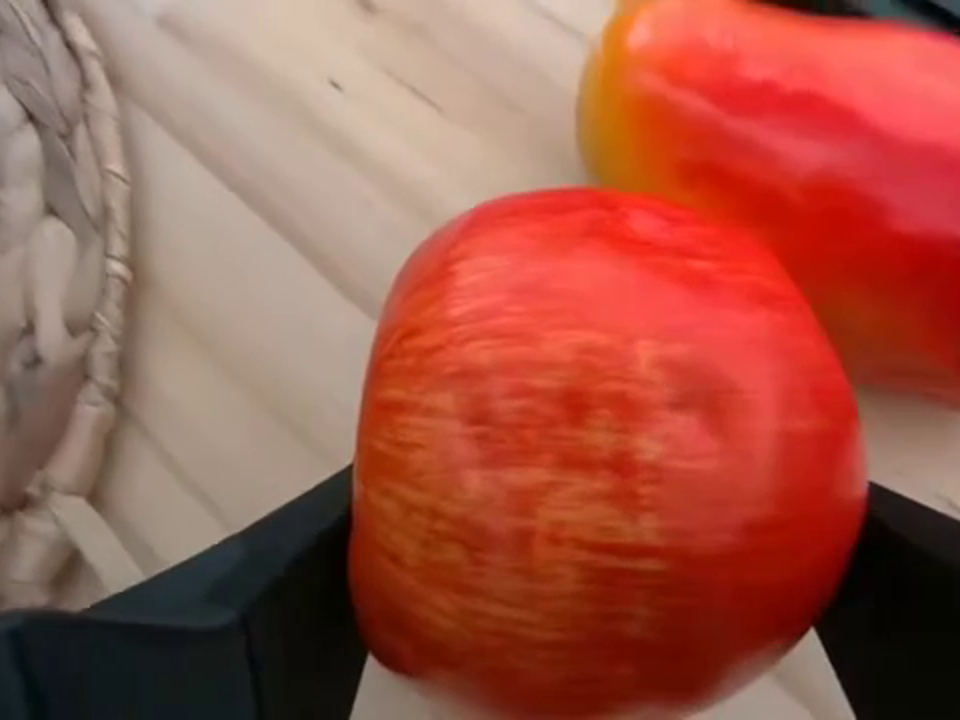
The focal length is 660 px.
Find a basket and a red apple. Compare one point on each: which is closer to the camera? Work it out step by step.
Basket: pixel (11, 157), depth ≈ 16.4 cm
Red apple: pixel (611, 487), depth ≈ 6.6 cm
Depths: 6.6 < 16.4
Answer: red apple
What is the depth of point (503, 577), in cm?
6.6
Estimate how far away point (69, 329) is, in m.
0.151
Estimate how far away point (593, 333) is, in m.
0.070
